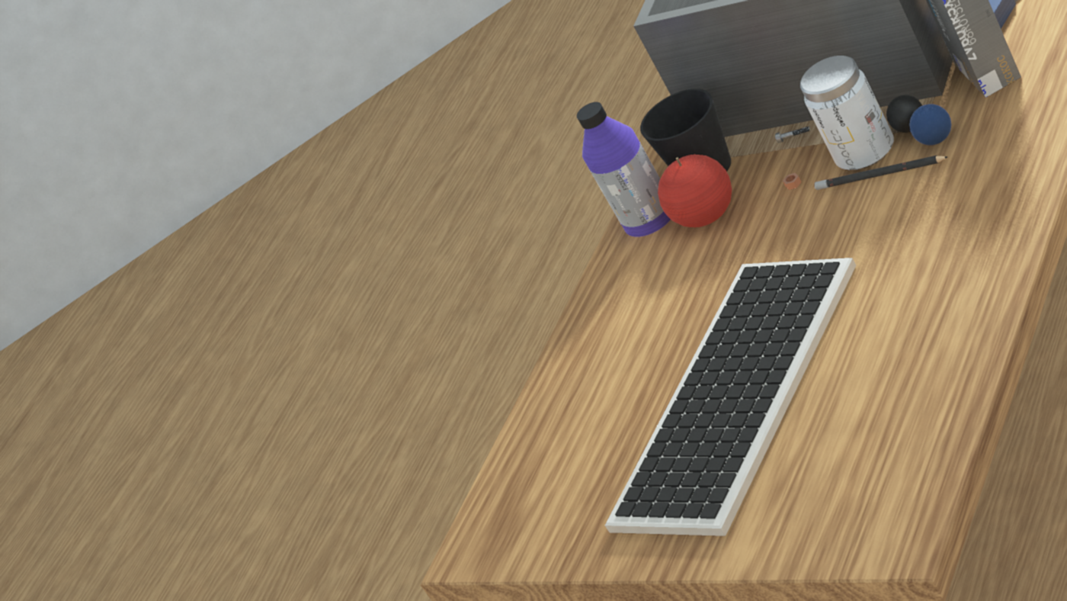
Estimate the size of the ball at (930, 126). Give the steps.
Actual size ≈ 4.2 cm
Edge pixels: (930, 104), (930, 145)
Size in pixels = 145 - 104 = 41 px
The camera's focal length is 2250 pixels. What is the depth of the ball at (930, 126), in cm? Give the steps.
Distance = focal length · actual size / size in pixels = 2250 · 4.2 / 41 = 230.5 cm
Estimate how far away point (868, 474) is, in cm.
202.1
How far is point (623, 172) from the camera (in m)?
2.43
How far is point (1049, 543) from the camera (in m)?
3.06
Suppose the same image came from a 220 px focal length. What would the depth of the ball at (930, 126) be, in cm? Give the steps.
Distance = focal length · actual size / size in pixels = 220 · 4.2 / 41 = 22.5 cm
